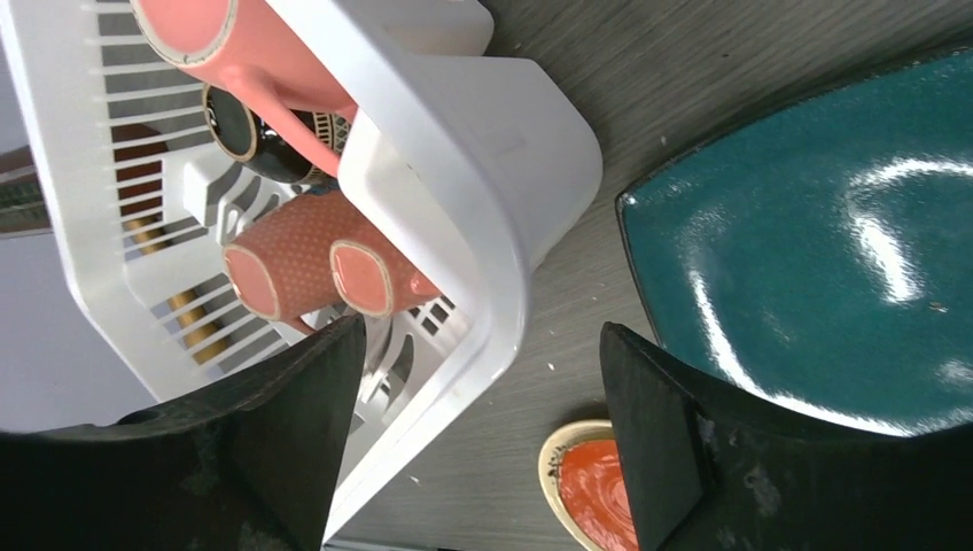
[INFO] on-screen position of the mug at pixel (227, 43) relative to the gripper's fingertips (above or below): above
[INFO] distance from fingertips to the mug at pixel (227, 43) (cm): 13.8
